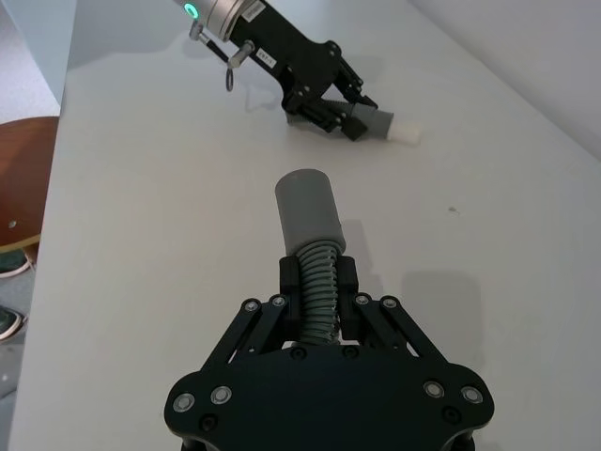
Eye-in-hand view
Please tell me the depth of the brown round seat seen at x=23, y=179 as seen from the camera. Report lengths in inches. Approx. 31.0 inches
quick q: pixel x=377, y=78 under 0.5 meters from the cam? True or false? True
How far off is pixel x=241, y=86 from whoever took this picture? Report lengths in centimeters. Approx. 37.1 centimeters
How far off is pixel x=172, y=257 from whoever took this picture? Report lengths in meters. Approx. 0.254 meters
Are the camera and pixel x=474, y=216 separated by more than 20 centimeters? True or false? True
